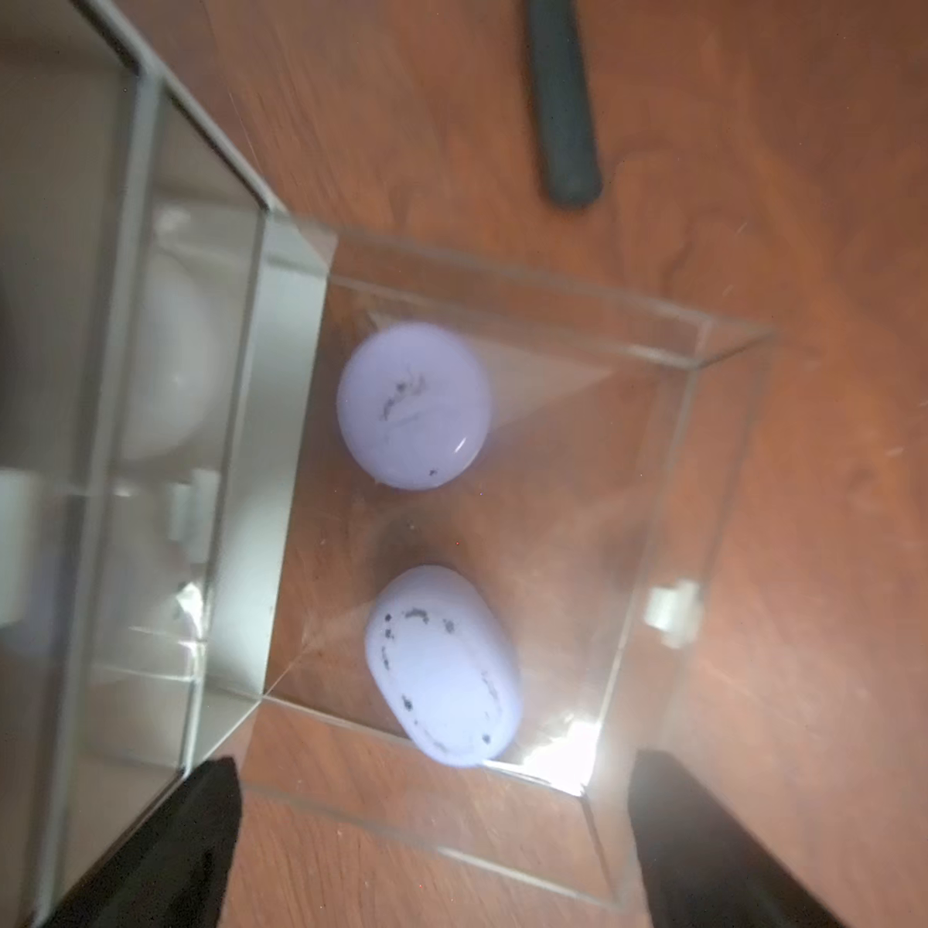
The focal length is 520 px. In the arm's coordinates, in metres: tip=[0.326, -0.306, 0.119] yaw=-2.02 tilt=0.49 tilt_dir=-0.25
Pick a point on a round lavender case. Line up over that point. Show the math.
Round lavender case: at (416, 388)
Going straight down, the gripper lands at: (462, 652)
Gap right in the picture ≈ -0.014 m
Gap up in the picture ≈ 0.075 m
Picture right, in the arm's axes = (cos(yaw), sin(yaw)) = (cos(-2.02), sin(-2.02)) = (-0.434, -0.901)
Picture up, in the arm's axes = (-sin(yaw), cos(yaw)) = (0.901, -0.434)
Move = gap right * picture right + gap up * picture up = -0.014 * (-0.434, -0.901) + 0.075 * (0.901, -0.434) = (0.074, -0.020) m
New position = tip + move = (0.326, -0.306) + (0.074, -0.020) = (0.400, -0.326) m
Length of the move = sqrt(0.074^2 + (-0.020)^2) = 0.077 m
Lined up already (within 0.02 m)? 0.077 >= 0.02, so no
